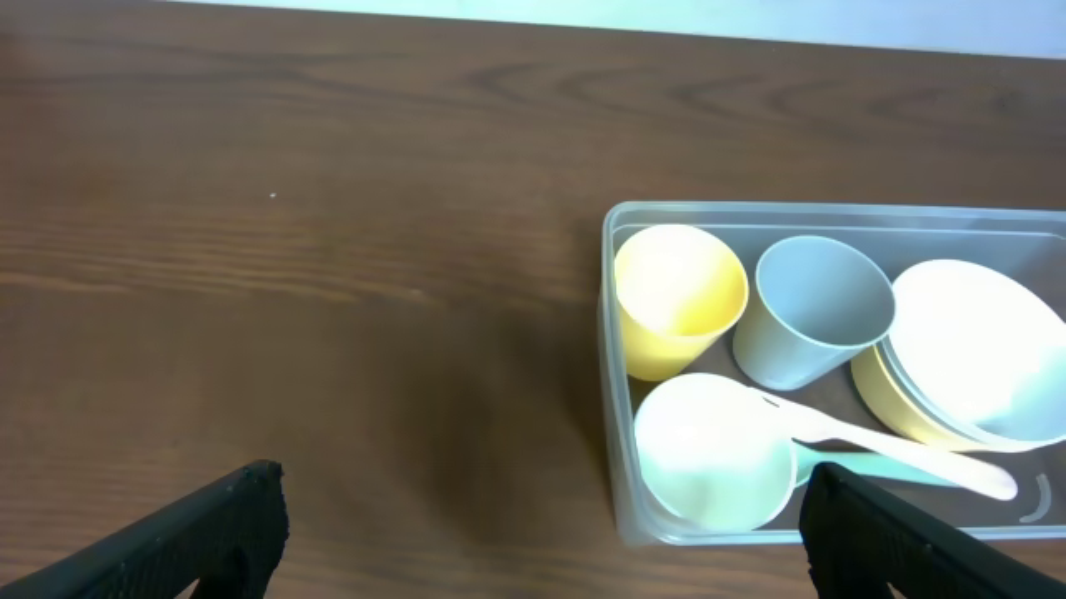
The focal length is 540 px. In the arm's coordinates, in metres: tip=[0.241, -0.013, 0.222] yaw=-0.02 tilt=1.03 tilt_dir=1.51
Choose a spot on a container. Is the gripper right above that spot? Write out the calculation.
Container: pixel (1011, 240)
Going straight down, the gripper lands at: (501, 594)
Error right in the picture ≈ 0.314 m
Error up in the picture ≈ 0.196 m
Picture right, in the arm's axes = (cos(yaw), sin(yaw)) = (cos(-0.02), sin(-0.02)) = (1.000, -0.020)
Picture up, in the arm's axes = (-sin(yaw), cos(yaw)) = (0.020, 1.000)
Move = error right * picture right + error up * picture up = 0.314 * (1.000, -0.020) + 0.196 * (0.020, 1.000) = (0.318, 0.190) m
New position = tip + move = (0.241, -0.013) + (0.318, 0.190) = (0.559, 0.177) m
Length of the move = sqrt(0.318^2 + 0.190^2) = 0.370 m
Lined up (within 0.02 m)? 0.370 >= 0.02, so no
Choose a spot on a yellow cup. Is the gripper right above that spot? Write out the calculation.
Yellow cup: pixel (678, 268)
Going straight down, the gripper lands at: (501, 594)
Error right in the picture ≈ 0.101 m
Error up in the picture ≈ 0.178 m
Picture right, in the arm's axes = (cos(yaw), sin(yaw)) = (cos(-0.02), sin(-0.02)) = (1.000, -0.020)
Picture up, in the arm's axes = (-sin(yaw), cos(yaw)) = (0.020, 1.000)
Move = error right * picture right + error up * picture up = 0.101 * (1.000, -0.020) + 0.178 * (0.020, 1.000) = (0.105, 0.176) m
New position = tip + move = (0.241, -0.013) + (0.105, 0.176) = (0.346, 0.163) m
Length of the move = sqrt(0.105^2 + 0.176^2) = 0.205 m
Lined up (within 0.02 m)? 0.205 >= 0.02, so no
